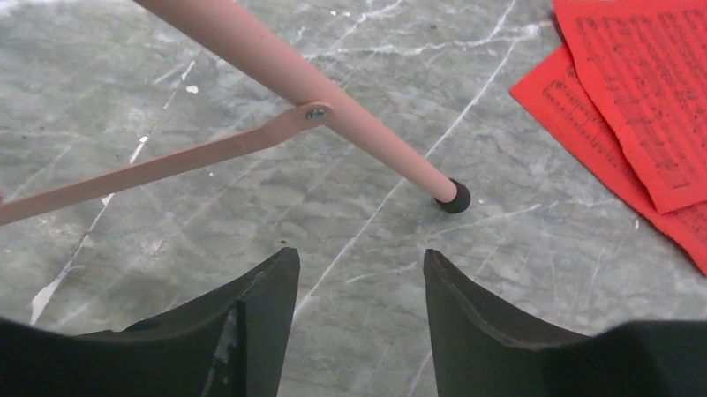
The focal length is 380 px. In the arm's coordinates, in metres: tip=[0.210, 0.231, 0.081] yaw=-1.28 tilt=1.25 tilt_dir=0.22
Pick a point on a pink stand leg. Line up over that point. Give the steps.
Pink stand leg: pixel (214, 21)
Going straight down, the gripper lands at: (339, 290)
Gap right in the image: about -0.045 m
Gap up in the image: about 0.034 m
Image right, in the arm's axes = (cos(yaw), sin(yaw)) = (cos(-1.28), sin(-1.28)) = (0.287, -0.958)
Image up, in the arm's axes = (-sin(yaw), cos(yaw)) = (0.958, 0.287)
Move = gap right * image right + gap up * image up = -0.045 * (0.287, -0.958) + 0.034 * (0.958, 0.287) = (0.020, 0.053) m
Goal = tip + move = (0.210, 0.231) + (0.020, 0.053) = (0.230, 0.284) m
Length of the move = sqrt(0.020^2 + 0.053^2) = 0.057 m
Lined up to begin with (within 0.02 m)? 0.057 >= 0.02, so no
